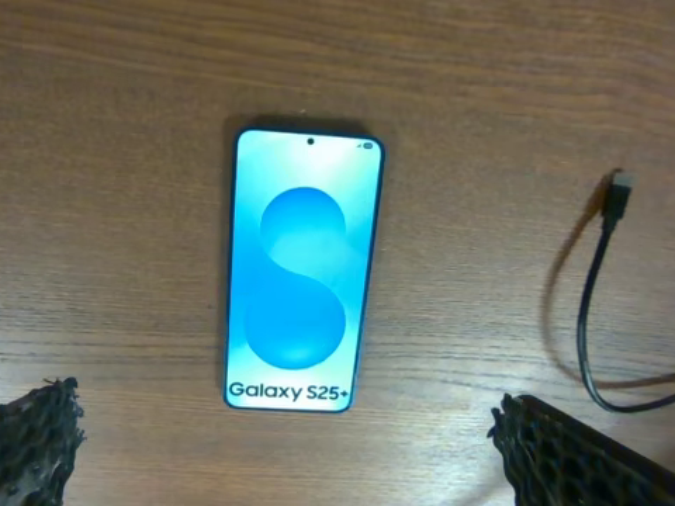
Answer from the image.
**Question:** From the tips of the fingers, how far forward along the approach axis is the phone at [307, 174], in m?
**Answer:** 0.151

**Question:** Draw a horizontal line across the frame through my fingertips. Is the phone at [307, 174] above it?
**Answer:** yes

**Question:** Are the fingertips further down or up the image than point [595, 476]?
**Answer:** up

